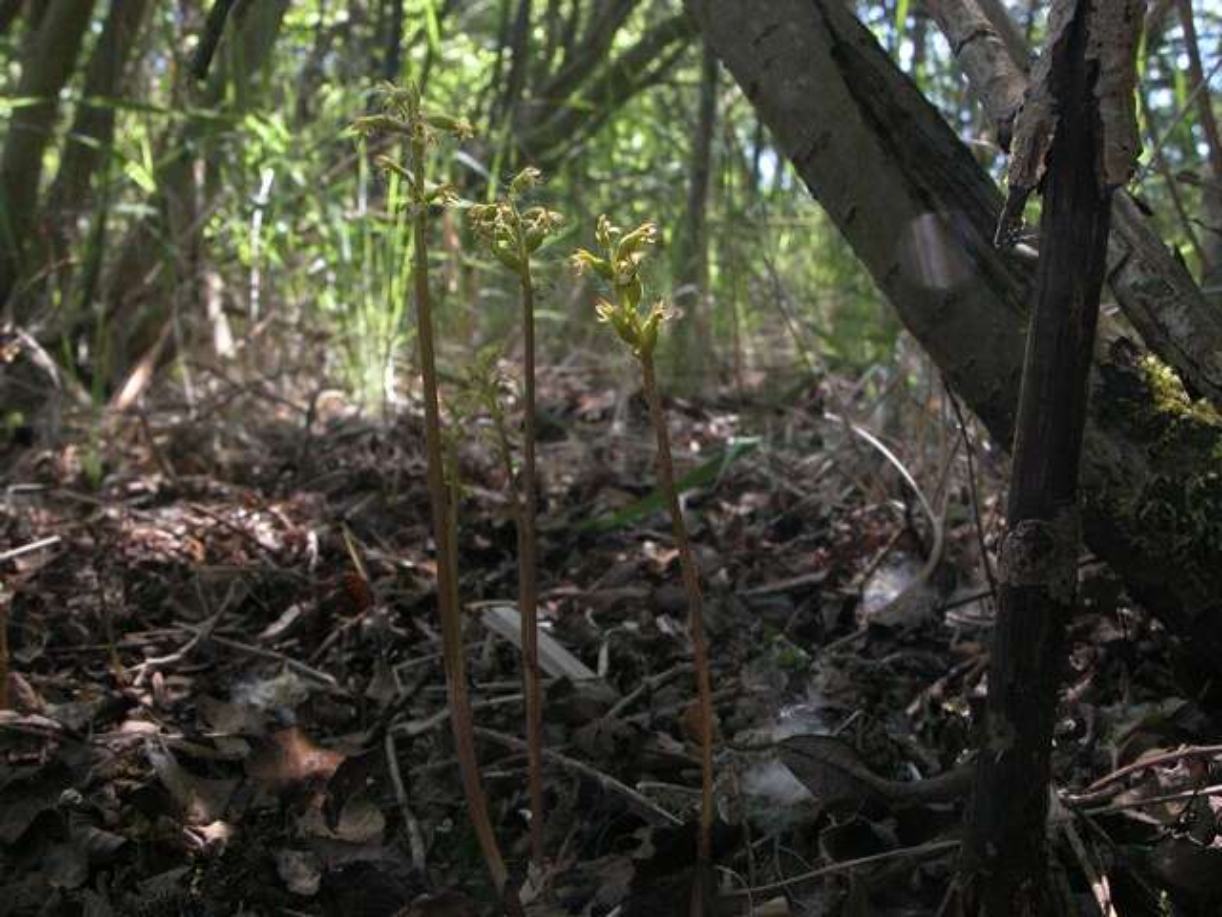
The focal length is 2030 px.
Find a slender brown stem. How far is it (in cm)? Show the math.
Pixel: (445, 541)
Opposite edges: (411, 146), (497, 891)
Size in the image = sqrt((497 - 411)**2 + (891 - 146)**2) = 750 px
Actual size ~ 16.7 cm
Depth = focal length * actual size / size in the image = 2030 * 16.7 / 750 = 45.2 cm
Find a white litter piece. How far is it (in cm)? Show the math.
Pixel: (547, 642)
Opposite edges: (485, 608), (589, 679)
Size in the image = sqrt((589 - 485)**2 + (679 - 608)**2) = 126 px
Actual size ~ 3.7 cm
Depth = focal length * actual size / size in the image = 2030 * 3.7 / 126 = 59.6 cm
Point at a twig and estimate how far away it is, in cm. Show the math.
Pixel: (850, 866)
Opposite edges: (726, 896), (957, 841)
Size in the image = sqrt((957 - 726)**2 + (896 - 841)**2) = 237 px
Actual size ~ 5.4 cm
Depth = focal length * actual size / size in the image = 2030 * 5.4 / 237 = 46.3 cm
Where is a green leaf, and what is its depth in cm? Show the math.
Pixel: (682, 484)
Opposite edges: (577, 530), (758, 442)
Size in the image = sqrt((758 - 577)**2 + (530 - 442)**2) = 201 px
Actual size ~ 6.6 cm
Depth = focal length * actual size / size in the image = 2030 * 6.6 / 201 = 66.7 cm
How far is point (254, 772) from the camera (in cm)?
54.0
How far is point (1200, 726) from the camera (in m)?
0.518
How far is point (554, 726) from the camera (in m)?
0.563
